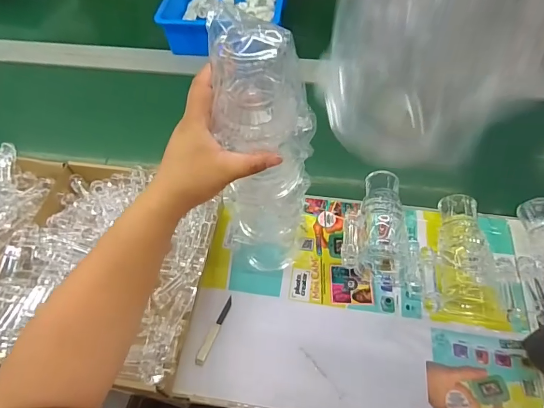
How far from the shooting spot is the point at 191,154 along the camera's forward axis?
13.23 inches

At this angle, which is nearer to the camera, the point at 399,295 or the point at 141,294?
the point at 141,294

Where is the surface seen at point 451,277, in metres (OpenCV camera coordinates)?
(0.250, 0.102, 0.535)

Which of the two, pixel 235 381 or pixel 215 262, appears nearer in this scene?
pixel 235 381

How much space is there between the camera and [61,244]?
565mm

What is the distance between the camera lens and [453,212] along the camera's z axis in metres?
0.586

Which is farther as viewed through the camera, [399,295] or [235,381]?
[399,295]

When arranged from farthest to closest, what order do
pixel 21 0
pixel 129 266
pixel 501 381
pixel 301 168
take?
pixel 21 0, pixel 501 381, pixel 301 168, pixel 129 266

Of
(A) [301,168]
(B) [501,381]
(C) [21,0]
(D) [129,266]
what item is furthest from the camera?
(C) [21,0]

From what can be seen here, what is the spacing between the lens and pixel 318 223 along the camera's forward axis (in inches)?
24.82

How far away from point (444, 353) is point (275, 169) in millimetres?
347

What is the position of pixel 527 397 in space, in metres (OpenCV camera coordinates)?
(0.321, 0.243, 0.482)

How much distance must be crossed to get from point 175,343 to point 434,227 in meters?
0.435

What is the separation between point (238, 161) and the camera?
340 millimetres

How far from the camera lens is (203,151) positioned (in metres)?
0.336

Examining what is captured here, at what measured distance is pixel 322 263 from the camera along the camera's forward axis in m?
0.592

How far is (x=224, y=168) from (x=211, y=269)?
0.952 feet

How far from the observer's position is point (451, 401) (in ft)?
1.589

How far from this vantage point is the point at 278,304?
560mm

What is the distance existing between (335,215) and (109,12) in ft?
4.475

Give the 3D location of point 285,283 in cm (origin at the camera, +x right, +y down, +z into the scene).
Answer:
(2.1, 12.0, 57.8)

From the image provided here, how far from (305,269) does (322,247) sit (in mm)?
46

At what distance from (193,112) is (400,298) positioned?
1.316 feet
